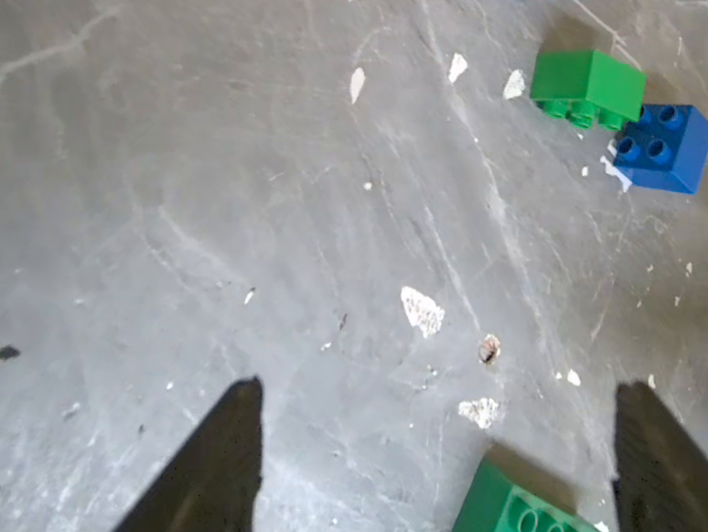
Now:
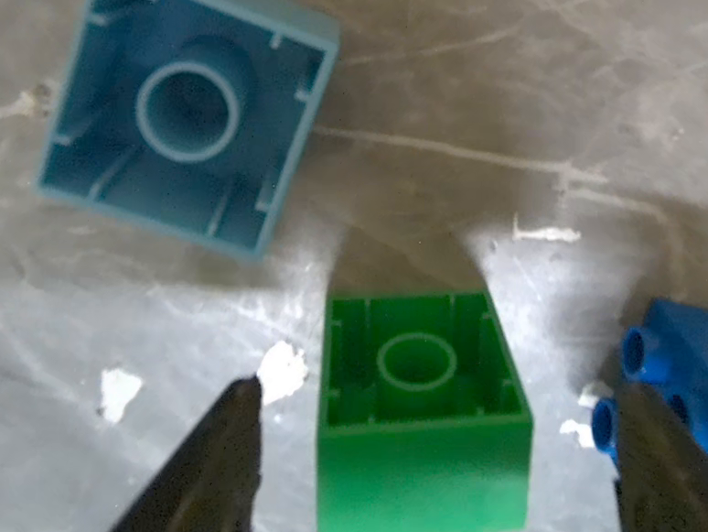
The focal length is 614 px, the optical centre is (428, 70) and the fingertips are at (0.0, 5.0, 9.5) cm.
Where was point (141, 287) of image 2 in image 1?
[480, 19]
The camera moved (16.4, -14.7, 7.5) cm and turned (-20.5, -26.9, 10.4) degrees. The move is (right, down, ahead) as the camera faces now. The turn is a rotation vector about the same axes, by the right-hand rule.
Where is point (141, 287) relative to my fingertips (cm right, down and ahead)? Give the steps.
Match in image 1: (480, 19)
Lens distortion: small
Without the rotation = (480, 19) rotated by (20.5, 26.9, -10.4) degrees = (798, -299)
Parallax in x = 798 - 141 = 657 px
Pixels from centre = 798 - 428 = 370 px
Depth = (focal length * move right - pixels from centre * move ahead) / parallax = (614 * 16.4 - 370 * 7.5) / 657 = (10069.6 - 2775) / 657 = 7294.6 / 657 = 11.1 cm
Right of the camera: about -5.2 cm
Down from the camera: about 3.7 cm
From the fingertips = (right, down, depth) - fingertips = (-5.2, 3.7, 11.1) - (0.0, 5.0, 9.5) = (-5.2, -1.3, 1.6) cm
Between the fingers? no
